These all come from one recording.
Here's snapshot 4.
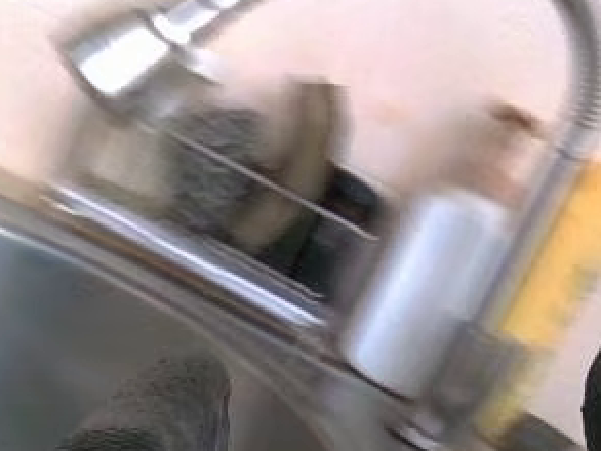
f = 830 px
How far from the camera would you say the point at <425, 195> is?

roughly 52.5 cm

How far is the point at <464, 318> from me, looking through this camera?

roughly 45.9 cm

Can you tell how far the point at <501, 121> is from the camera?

roughly 51.4 cm

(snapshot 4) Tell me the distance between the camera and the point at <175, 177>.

roughly 53.3 cm

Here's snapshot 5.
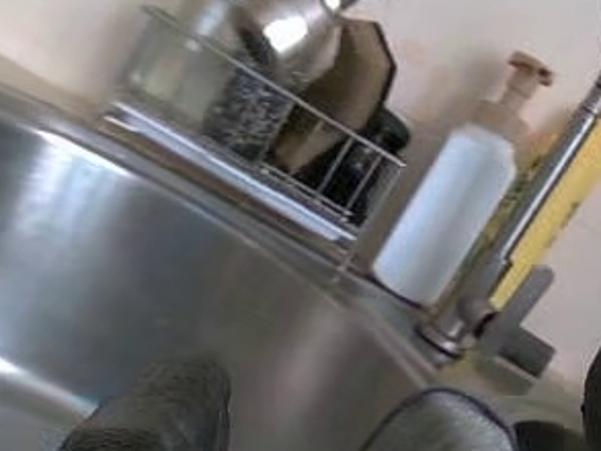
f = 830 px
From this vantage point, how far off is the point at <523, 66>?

roughly 58.6 cm

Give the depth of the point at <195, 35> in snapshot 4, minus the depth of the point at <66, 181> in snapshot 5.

-18.5 cm

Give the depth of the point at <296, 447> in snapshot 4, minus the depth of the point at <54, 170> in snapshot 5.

-10.6 cm

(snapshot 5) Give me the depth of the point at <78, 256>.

roughly 52.6 cm

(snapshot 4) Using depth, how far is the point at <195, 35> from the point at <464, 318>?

roughly 21.8 cm

